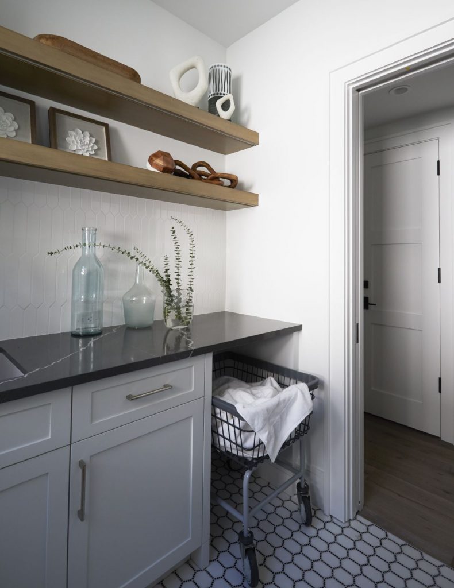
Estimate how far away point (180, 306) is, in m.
1.629
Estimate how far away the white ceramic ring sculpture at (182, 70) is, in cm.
173.5
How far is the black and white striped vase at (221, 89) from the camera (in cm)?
188.9
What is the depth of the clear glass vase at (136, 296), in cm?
161.6
